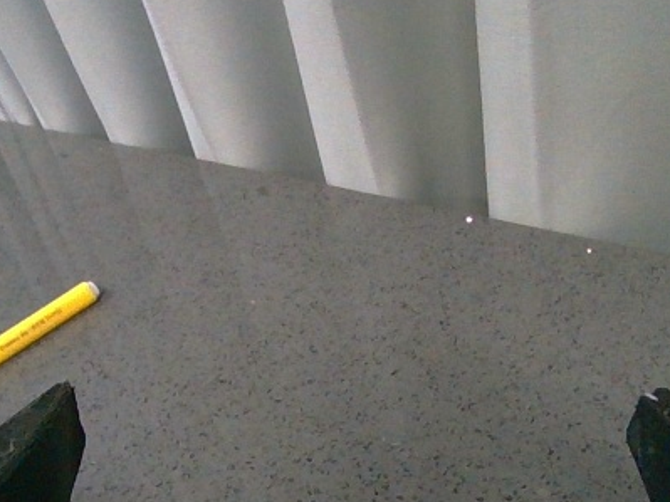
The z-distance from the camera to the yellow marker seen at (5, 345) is 43cm.
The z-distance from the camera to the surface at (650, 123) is 40cm.
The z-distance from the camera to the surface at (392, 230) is 48cm.
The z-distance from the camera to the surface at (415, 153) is 52cm.
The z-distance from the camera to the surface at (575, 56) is 37cm.
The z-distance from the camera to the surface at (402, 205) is 51cm.
